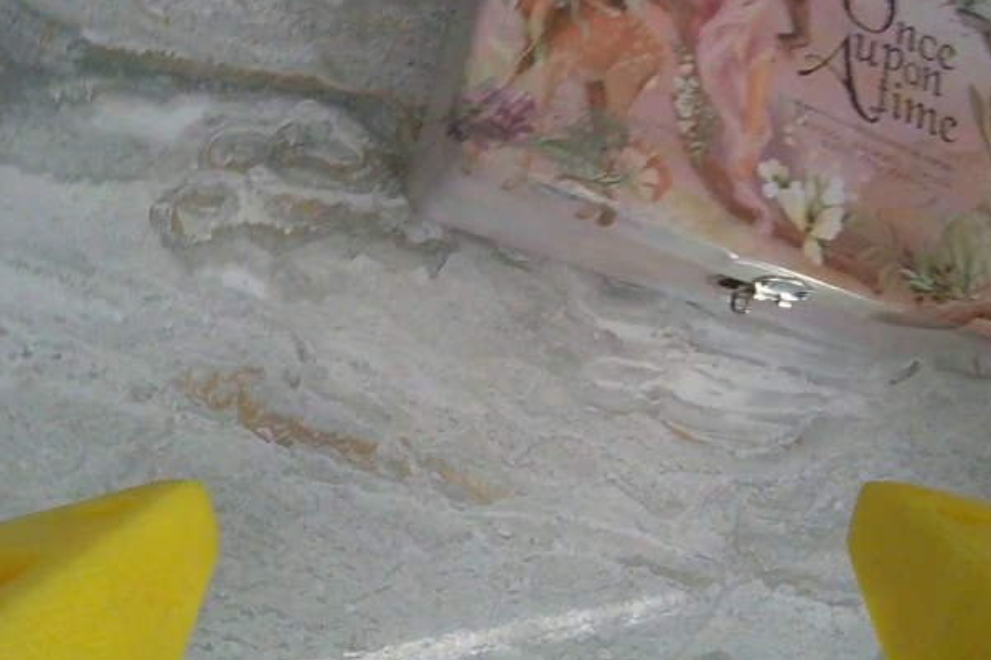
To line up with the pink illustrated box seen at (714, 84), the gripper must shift right.
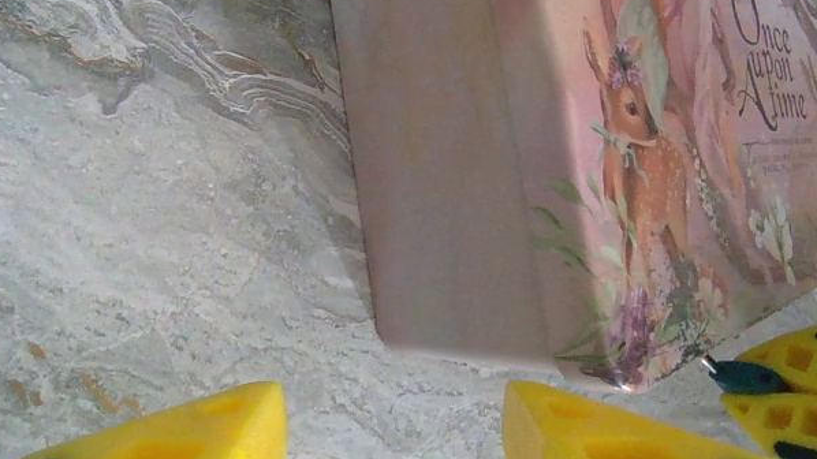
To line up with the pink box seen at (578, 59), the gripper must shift right.
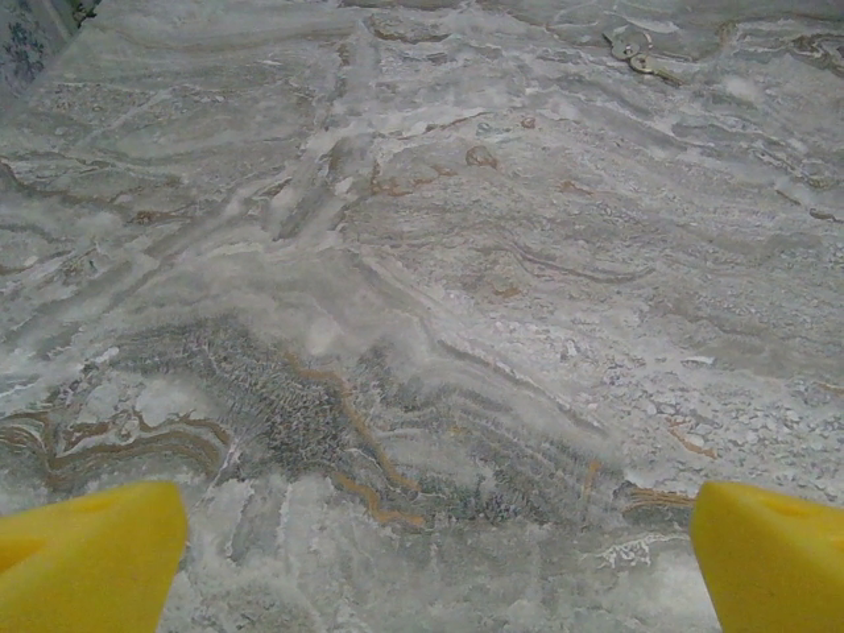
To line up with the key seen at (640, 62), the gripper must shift right.
